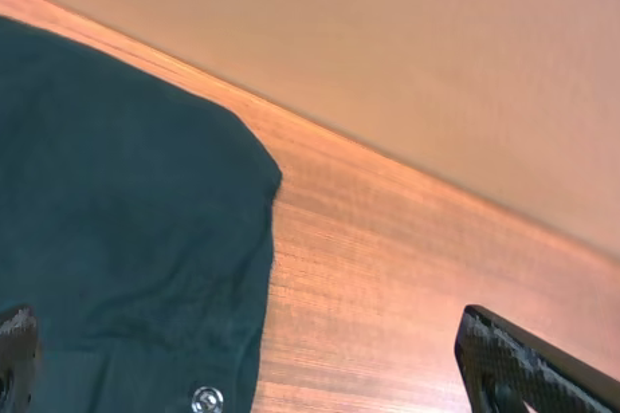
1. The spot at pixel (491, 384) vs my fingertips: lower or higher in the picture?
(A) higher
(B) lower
B
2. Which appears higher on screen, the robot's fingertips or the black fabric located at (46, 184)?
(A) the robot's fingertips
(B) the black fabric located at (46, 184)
B
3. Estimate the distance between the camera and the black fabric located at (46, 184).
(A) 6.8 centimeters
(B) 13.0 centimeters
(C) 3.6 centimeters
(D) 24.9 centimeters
D
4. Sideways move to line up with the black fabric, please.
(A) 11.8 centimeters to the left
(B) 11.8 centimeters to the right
A
